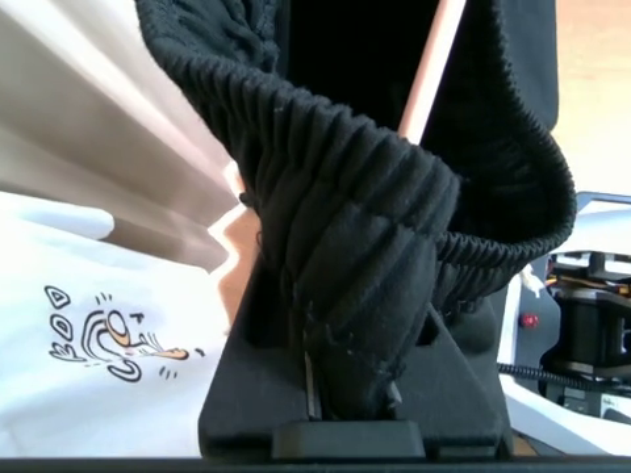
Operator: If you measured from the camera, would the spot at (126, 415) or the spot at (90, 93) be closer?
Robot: spot at (126, 415)
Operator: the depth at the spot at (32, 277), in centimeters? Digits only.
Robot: 45.8
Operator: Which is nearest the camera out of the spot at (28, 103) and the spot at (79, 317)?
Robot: spot at (79, 317)
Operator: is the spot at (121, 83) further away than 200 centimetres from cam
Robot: no
